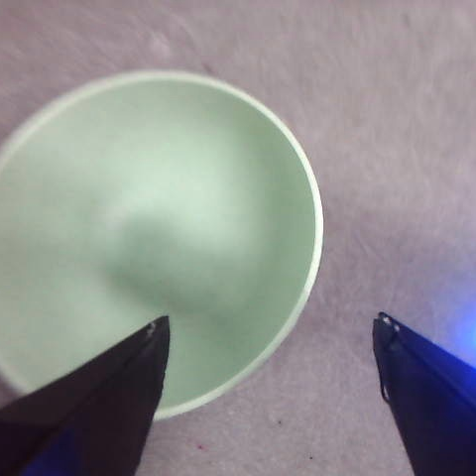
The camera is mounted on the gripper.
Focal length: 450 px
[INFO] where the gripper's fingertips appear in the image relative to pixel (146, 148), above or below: below
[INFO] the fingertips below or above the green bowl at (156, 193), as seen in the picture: below
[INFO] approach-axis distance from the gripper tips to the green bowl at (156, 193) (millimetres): 161
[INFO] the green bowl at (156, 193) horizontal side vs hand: left
